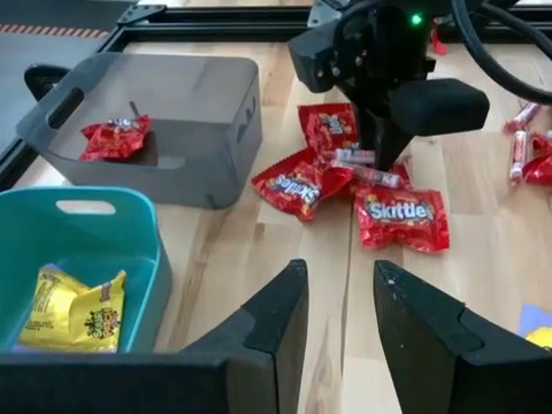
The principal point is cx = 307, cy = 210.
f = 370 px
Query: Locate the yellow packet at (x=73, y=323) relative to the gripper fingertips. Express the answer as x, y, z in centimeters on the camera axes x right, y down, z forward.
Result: -17.9, 6.2, 15.5
